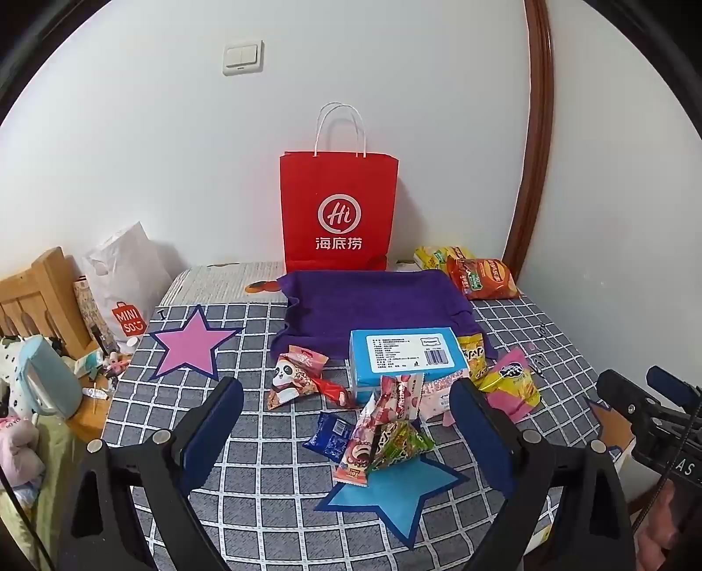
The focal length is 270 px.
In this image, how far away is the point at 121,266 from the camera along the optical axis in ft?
1.415

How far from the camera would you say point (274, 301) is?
52.2 cm

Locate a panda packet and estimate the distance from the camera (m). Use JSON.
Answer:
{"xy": [292, 382], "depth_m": 0.325}

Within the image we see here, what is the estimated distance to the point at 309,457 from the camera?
275 mm

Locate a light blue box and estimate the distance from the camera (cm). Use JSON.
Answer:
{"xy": [406, 356], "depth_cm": 34.6}

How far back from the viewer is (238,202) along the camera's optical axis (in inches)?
22.52

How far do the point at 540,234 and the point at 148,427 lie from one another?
3.345 feet

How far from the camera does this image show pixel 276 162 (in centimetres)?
53.5

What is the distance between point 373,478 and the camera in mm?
255

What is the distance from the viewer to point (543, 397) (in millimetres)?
338

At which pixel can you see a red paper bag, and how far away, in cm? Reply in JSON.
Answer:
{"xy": [338, 211], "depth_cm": 50.8}

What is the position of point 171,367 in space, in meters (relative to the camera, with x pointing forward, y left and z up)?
(0.362, 0.283, -0.101)

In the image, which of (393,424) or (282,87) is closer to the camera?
(393,424)

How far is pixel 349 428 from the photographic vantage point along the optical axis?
0.310 m

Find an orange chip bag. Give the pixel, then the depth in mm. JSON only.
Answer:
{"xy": [483, 279], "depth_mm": 559}

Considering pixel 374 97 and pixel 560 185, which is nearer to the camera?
pixel 374 97

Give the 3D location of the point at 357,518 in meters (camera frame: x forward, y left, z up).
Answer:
(0.215, -0.012, -0.221)

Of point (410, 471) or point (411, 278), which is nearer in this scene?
point (410, 471)

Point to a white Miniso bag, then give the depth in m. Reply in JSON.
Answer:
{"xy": [125, 290], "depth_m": 0.463}

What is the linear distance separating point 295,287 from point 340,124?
1.242ft

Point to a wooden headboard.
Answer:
[35, 294]

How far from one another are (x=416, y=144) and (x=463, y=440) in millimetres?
622

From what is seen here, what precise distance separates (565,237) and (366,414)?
2.357 ft
